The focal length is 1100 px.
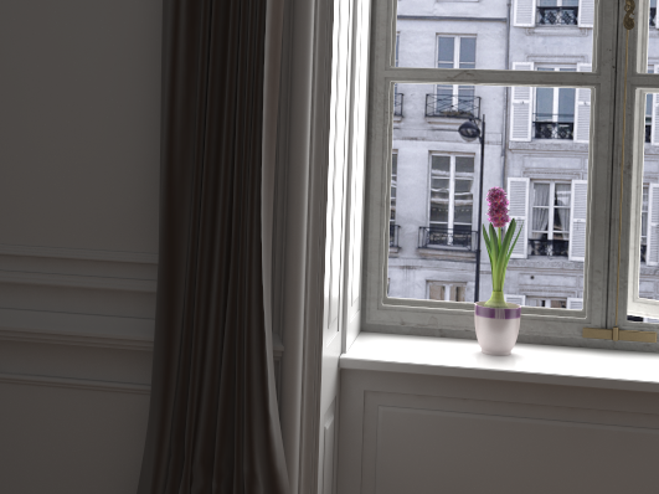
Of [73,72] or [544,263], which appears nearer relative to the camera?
[73,72]

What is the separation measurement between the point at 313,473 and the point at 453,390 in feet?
1.66

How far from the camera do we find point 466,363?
3054 mm

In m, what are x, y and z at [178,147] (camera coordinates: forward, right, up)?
(2.64, -0.37, 0.24)

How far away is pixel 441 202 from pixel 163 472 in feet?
12.1

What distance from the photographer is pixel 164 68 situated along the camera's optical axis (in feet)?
8.76

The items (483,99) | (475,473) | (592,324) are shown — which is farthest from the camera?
(483,99)

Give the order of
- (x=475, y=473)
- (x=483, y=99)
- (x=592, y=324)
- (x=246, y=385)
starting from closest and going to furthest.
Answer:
1. (x=246, y=385)
2. (x=475, y=473)
3. (x=592, y=324)
4. (x=483, y=99)

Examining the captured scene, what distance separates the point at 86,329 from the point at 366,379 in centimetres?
80

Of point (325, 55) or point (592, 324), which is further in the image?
point (592, 324)

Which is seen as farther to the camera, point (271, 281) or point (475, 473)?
point (475, 473)

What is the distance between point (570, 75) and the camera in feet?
10.6

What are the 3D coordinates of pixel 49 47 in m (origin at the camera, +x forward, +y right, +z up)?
(2.78, -0.73, 0.51)

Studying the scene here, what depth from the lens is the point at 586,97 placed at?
19.8ft

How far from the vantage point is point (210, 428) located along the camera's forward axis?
2.70 meters

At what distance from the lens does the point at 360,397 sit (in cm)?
312

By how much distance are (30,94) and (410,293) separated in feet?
12.2

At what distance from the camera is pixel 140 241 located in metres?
2.80

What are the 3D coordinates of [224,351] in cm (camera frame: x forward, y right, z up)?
(267, -25, -25)

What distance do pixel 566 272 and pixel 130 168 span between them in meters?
3.85

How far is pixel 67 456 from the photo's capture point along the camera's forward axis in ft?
9.46

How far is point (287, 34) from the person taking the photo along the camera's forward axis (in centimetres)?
267

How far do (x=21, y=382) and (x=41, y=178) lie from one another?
54 cm
